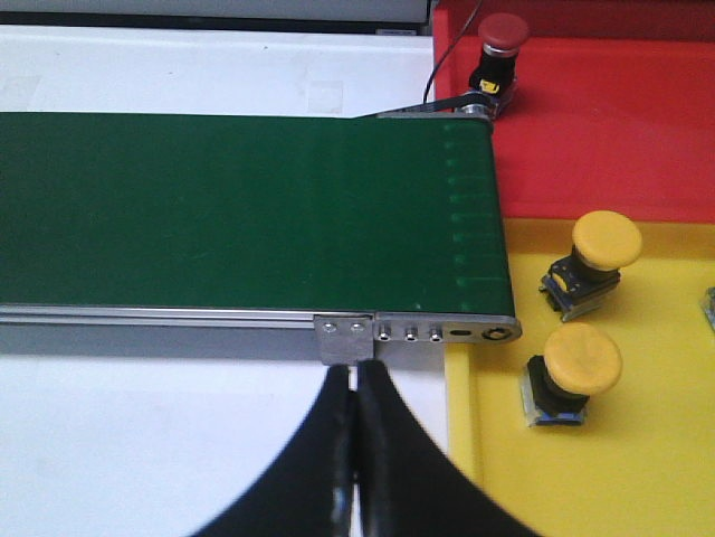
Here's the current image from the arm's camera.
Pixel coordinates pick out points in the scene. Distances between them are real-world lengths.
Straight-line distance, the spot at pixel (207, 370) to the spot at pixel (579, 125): 0.354 m.
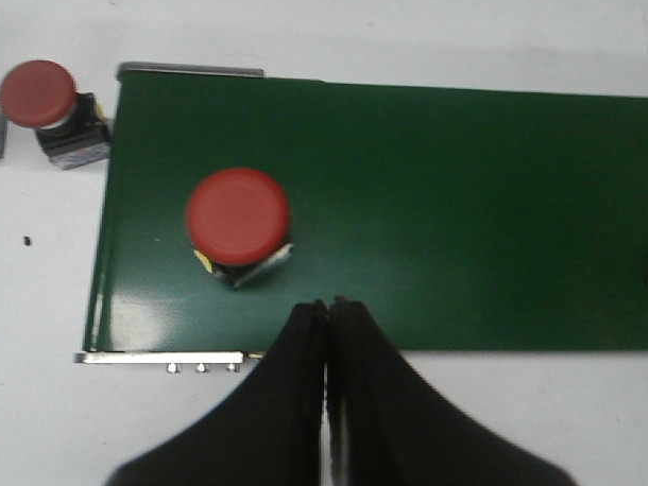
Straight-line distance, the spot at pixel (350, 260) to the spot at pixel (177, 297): 0.087 m.
